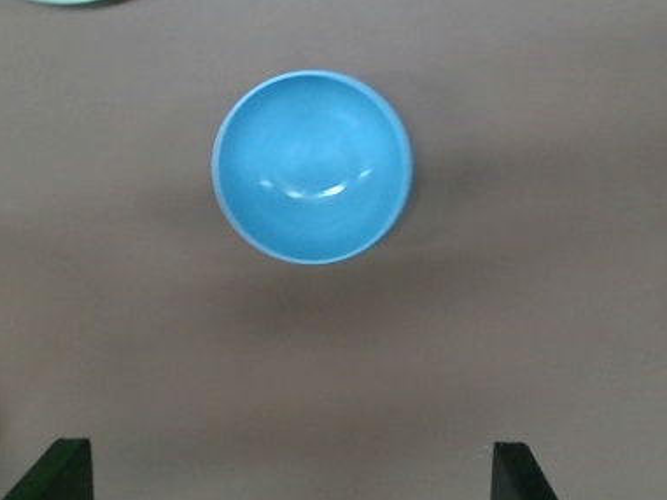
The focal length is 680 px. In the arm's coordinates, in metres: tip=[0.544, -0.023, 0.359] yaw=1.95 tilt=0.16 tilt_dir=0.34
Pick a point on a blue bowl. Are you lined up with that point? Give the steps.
Blue bowl: at (310, 158)
Spot straight below the gripper: (327, 165)
Offset right in the image ≈ -0.012 m
Offset up in the image ≈ 0.005 m
Image right, in the arm's axes = (cos(yaw), sin(yaw)) = (cos(1.95), sin(1.95)) = (-0.370, 0.929)
Image up, in the arm's axes = (-sin(yaw), cos(yaw)) = (-0.929, -0.370)
Move = offset right × image right + offset up × image up = -0.012 × (-0.370, 0.929) + 0.005 × (-0.929, -0.370) = (0.000, -0.013) m
Goal = tip + move = (0.544, -0.023) + (0.000, -0.013) = (0.544, -0.036) m
Distance to move = √(0.000² + (-0.013)²) = 0.013 m
Lined up (within 0.02 m)? 0.013 < 0.02, so yes
